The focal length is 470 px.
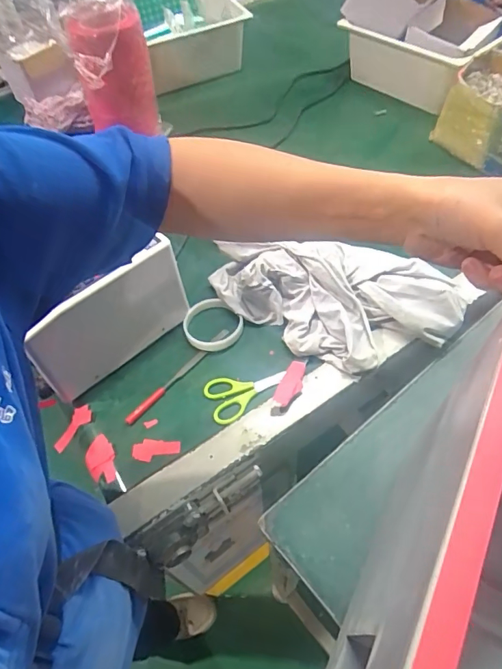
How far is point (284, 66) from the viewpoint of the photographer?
1051 millimetres

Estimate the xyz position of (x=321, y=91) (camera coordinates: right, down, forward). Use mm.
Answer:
(152, -521, 999)

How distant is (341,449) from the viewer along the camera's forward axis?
1.845ft

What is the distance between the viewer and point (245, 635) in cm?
108.0

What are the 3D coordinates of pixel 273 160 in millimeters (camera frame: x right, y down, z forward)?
(16, -122, 326)

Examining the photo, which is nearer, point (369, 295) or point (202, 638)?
point (369, 295)

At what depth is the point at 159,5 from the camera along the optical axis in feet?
3.602

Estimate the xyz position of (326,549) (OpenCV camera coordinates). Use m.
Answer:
(0.081, 0.231, 0.501)

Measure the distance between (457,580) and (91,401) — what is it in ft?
1.657

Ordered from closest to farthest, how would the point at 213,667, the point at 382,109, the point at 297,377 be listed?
the point at 297,377 < the point at 382,109 < the point at 213,667

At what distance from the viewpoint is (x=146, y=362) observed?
63.5cm

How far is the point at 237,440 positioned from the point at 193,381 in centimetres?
10.4

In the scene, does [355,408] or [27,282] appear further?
[355,408]

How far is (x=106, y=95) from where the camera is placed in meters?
0.877

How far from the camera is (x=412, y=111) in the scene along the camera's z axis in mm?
932

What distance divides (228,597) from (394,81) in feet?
3.966

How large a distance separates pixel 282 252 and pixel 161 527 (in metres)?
0.385

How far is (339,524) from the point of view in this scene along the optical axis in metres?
0.519

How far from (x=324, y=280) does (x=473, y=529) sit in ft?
1.471

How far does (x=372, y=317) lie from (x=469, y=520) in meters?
0.438

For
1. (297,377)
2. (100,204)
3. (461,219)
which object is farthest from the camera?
(297,377)

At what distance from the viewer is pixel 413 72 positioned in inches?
34.96

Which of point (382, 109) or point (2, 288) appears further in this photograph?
point (382, 109)
